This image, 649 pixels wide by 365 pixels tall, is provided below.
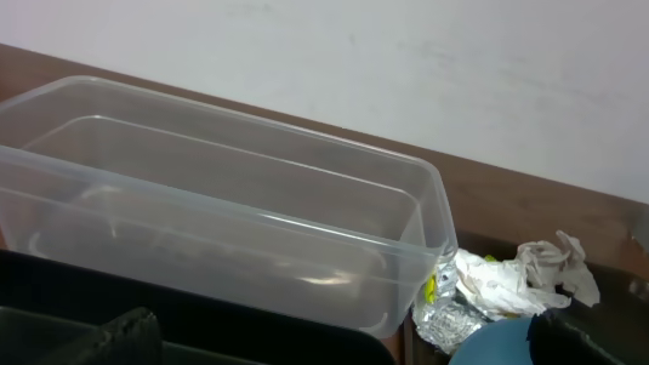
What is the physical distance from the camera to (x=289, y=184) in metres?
0.366

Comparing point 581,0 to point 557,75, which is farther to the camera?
point 557,75

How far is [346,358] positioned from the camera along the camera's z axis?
0.246 meters

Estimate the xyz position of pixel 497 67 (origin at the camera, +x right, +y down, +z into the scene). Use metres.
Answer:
(0.243, -0.161, 0.541)

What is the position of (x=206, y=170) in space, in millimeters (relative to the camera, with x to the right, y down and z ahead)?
(-109, -11, 372)

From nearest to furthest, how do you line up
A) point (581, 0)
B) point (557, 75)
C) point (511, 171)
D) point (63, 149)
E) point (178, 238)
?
point (178, 238), point (63, 149), point (581, 0), point (557, 75), point (511, 171)

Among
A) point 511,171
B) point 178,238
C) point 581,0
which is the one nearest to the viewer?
point 178,238

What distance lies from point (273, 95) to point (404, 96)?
195 mm

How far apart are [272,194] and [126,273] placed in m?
0.137

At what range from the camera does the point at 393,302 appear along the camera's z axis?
27.9cm

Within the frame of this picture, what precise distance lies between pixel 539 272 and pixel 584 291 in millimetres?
70

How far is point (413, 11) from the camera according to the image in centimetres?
51.9

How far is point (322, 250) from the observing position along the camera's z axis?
0.854 feet

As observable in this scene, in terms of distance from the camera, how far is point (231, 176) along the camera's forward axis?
0.371 meters

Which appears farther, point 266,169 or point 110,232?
point 266,169

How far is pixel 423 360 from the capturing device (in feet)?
0.922

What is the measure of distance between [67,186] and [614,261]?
560mm

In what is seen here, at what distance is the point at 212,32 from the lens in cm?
56.3

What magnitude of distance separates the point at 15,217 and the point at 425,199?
0.294m

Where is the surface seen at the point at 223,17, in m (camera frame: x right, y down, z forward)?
(-0.137, -0.226, 0.551)

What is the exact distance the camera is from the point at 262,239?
0.261 m

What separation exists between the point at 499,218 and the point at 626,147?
28.0 cm

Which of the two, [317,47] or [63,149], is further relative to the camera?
[317,47]
